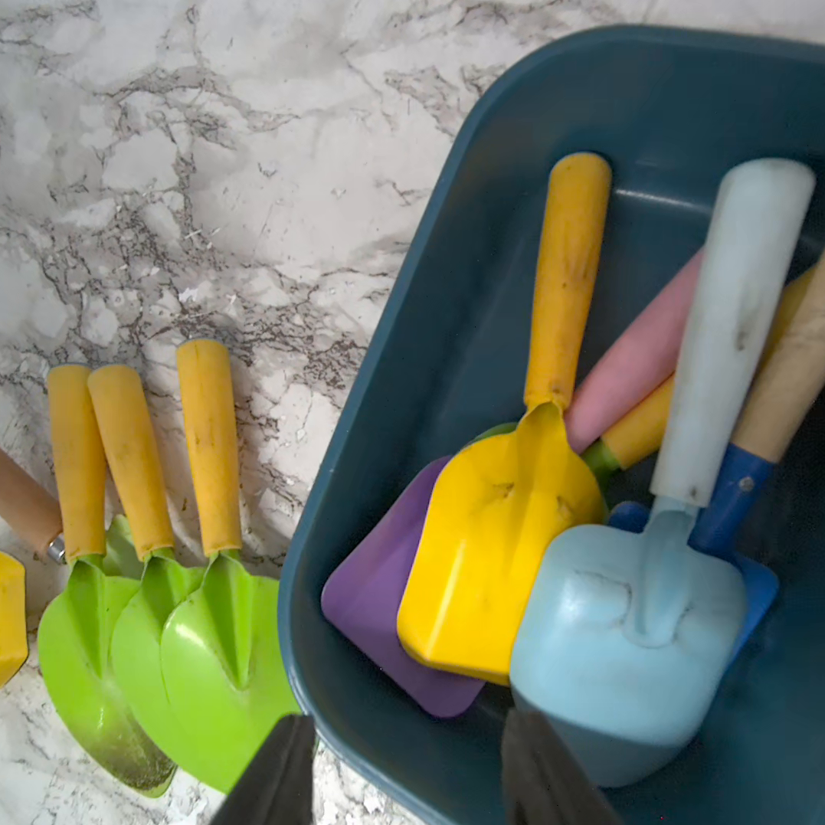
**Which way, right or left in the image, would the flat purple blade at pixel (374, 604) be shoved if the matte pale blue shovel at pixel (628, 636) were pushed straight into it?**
left

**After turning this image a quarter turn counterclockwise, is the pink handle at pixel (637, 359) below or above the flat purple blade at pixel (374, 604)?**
above

